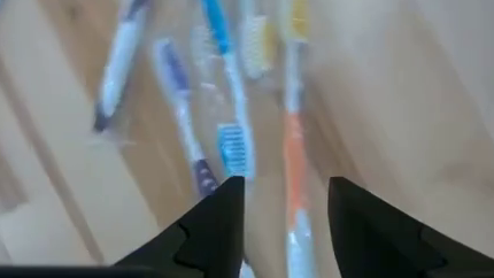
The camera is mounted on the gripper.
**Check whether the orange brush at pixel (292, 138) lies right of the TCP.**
yep

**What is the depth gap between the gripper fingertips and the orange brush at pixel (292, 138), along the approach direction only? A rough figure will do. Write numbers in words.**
nine centimetres

